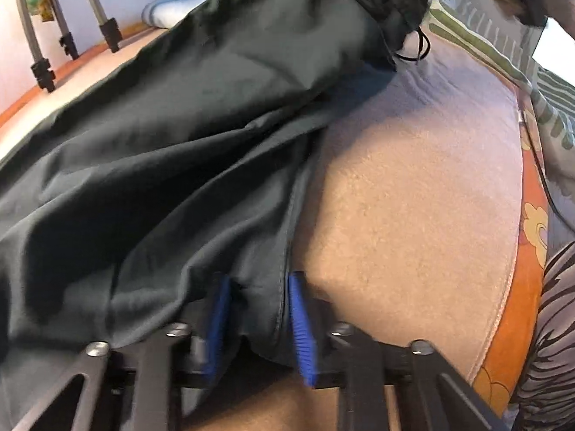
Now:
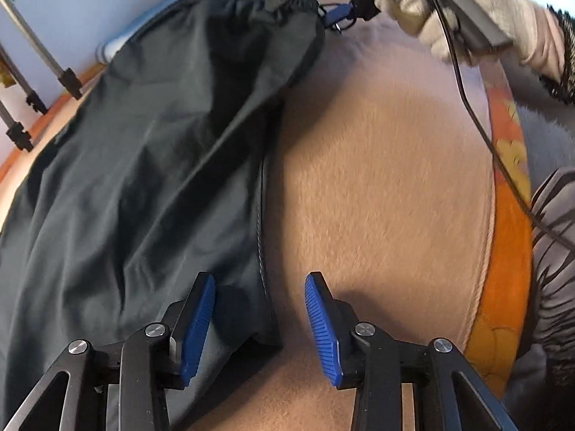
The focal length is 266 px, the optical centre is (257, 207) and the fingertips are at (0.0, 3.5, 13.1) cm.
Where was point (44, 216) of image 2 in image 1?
[54, 170]
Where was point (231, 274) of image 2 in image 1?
[248, 277]
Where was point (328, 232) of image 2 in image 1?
[364, 255]
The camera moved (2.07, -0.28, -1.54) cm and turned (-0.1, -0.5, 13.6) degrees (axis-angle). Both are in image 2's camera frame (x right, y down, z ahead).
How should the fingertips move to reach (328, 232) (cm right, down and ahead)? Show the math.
Match in image 1: (364, 255)
Lens distortion: too large to triangulate
Estimated depth ≈ 14.2 cm
Right of the camera = (x − centre x) × depth / focal length = (328 − 257) × 14.2 / 266 = 3.8 cm
Down from the camera = (y − centre y) × depth / focal length = (232 − 207) × 14.2 / 266 = 1.3 cm
From the fingertips = (right, down, depth) − fingertips = (3.8, 1.3, 14.2) − (0.0, 3.5, 13.1) = (3.8, -2.2, 1.1) cm
Between the fingers? no
